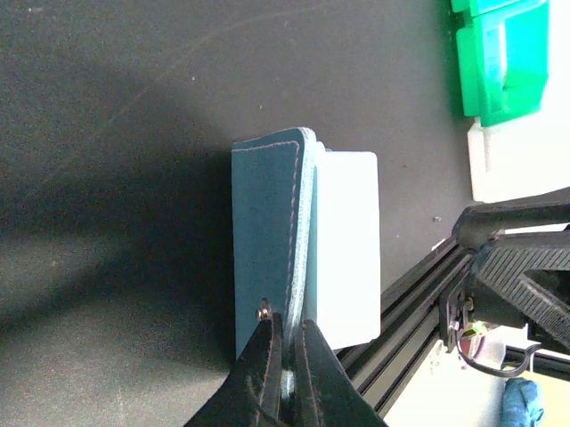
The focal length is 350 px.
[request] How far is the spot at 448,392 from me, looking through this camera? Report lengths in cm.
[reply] 40.4 centimetres
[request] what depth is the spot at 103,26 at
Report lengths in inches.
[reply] 4.4 inches
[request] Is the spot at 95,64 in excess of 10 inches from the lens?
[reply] No
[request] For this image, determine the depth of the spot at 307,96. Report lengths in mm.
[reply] 195 millimetres
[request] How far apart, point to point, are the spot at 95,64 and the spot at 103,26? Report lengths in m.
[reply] 0.013 metres
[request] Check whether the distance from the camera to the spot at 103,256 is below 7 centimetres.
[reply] No
